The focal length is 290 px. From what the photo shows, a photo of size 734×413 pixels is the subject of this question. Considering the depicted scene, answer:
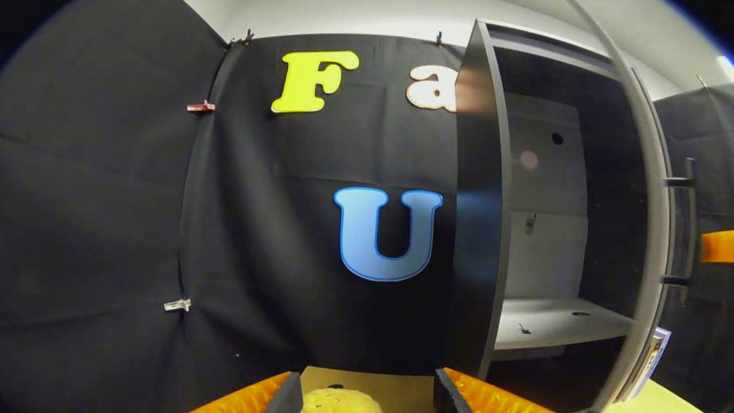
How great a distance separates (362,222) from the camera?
82.6cm

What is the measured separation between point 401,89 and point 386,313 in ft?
2.717

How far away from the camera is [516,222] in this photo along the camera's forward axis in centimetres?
64.0

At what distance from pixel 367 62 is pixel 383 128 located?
1.018 ft

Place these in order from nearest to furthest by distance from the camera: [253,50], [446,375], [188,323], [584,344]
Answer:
[446,375] → [584,344] → [188,323] → [253,50]

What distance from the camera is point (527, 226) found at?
0.635 m

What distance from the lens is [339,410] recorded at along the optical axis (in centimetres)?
41.5

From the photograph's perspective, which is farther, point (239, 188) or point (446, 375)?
point (239, 188)

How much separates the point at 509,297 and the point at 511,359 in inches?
7.77

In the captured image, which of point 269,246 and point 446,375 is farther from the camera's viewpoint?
point 269,246

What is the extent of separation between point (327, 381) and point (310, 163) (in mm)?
747

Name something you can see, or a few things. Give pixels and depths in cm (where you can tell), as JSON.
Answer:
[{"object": "handle", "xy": [692, 220]}, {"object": "cabinet", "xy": [478, 211], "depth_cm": 48.1}]

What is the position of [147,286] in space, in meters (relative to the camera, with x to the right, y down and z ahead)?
(-0.593, 0.220, 0.565)

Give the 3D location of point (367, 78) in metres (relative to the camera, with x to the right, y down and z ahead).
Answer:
(0.002, -0.504, 0.888)

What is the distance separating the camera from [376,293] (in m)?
0.801

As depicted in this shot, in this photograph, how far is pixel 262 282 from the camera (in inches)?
31.16

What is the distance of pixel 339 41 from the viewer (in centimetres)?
90.0

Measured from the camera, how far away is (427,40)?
0.924m
